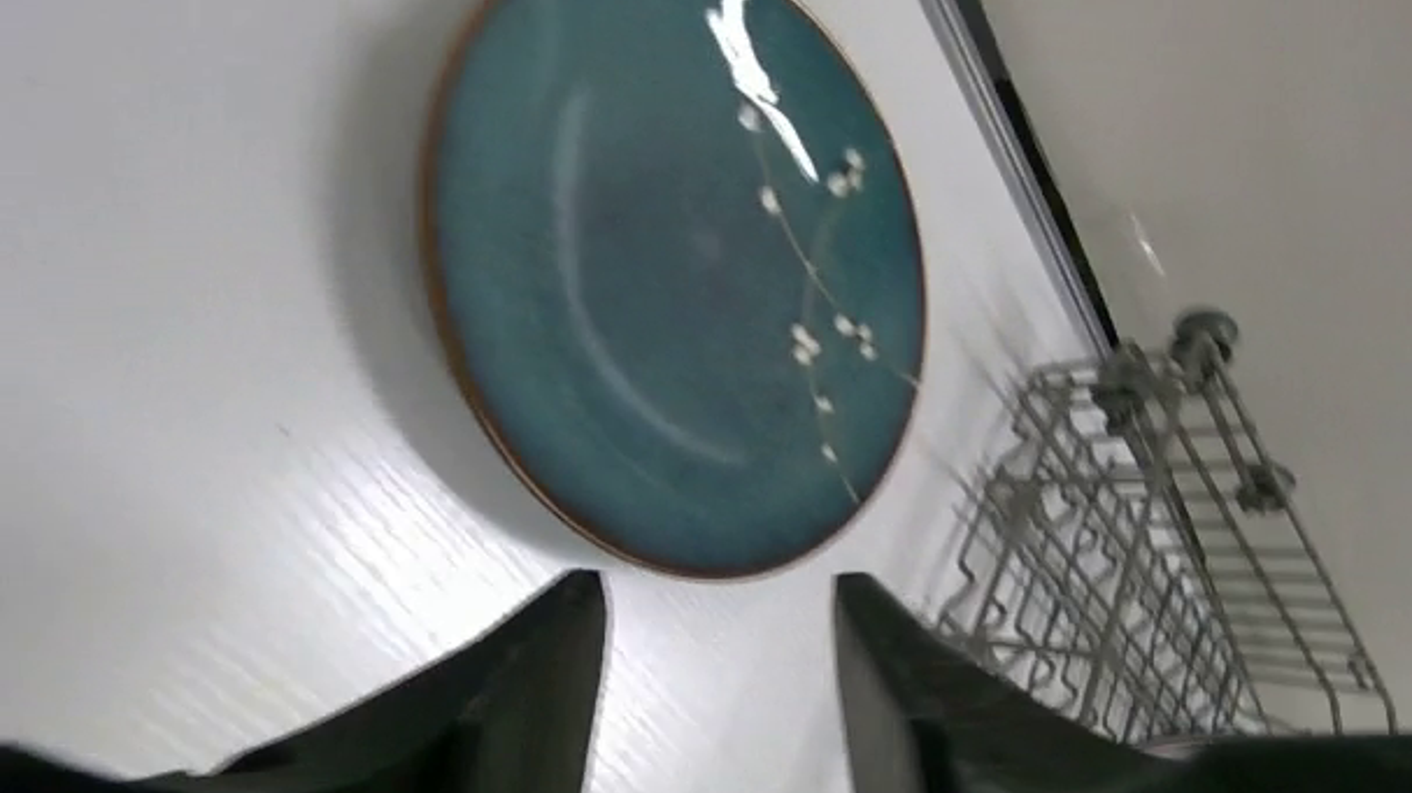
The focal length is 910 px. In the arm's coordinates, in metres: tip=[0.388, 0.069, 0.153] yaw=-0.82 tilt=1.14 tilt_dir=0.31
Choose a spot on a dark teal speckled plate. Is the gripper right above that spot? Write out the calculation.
Dark teal speckled plate: at (675, 243)
Where the gripper would land: (386, 576)
Offset right in the picture ~ 0.093 m
Offset up in the picture ~ 0.114 m
Picture right, in the arm's axes = (cos(yaw), sin(yaw)) = (cos(-0.82), sin(-0.82)) = (0.682, -0.731)
Picture up, in the arm's axes = (-sin(yaw), cos(yaw)) = (0.731, 0.682)
Move = offset right * picture right + offset up * picture up = 0.093 * (0.682, -0.731) + 0.114 * (0.731, 0.682) = (0.147, 0.010) m
New position = tip + move = (0.388, 0.069) + (0.147, 0.010) = (0.535, 0.079) m
Length of the move = sqrt(0.147**2 + 0.010**2) = 0.147 m
Lined up (within 0.02 m)? 0.147 >= 0.02, so no
